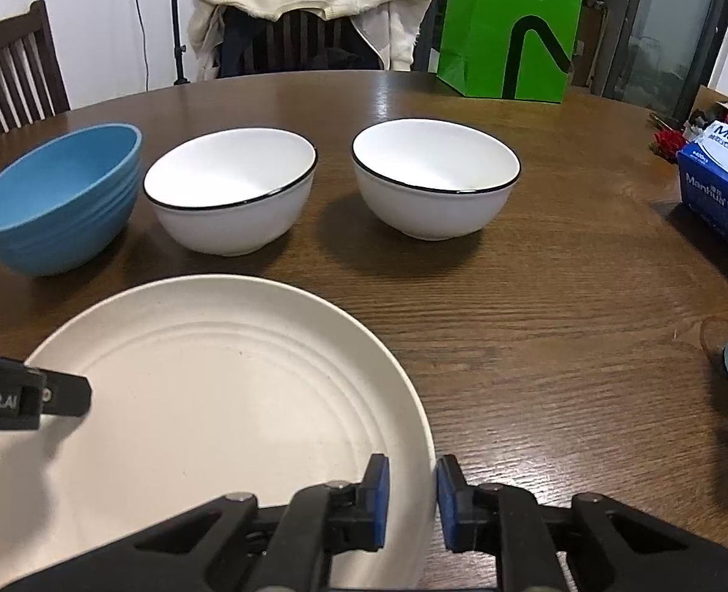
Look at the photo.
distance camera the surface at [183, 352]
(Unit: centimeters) The surface at [183, 352] sits about 20.0 cm away.
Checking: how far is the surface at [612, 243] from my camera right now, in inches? Somewhere near 13.4 in.
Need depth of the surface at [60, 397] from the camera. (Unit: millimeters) Depth: 159 mm.
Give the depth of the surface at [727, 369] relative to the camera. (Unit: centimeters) About 24.1 cm.
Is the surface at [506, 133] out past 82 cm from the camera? no
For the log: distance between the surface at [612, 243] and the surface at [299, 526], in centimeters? I get 35.8 cm.
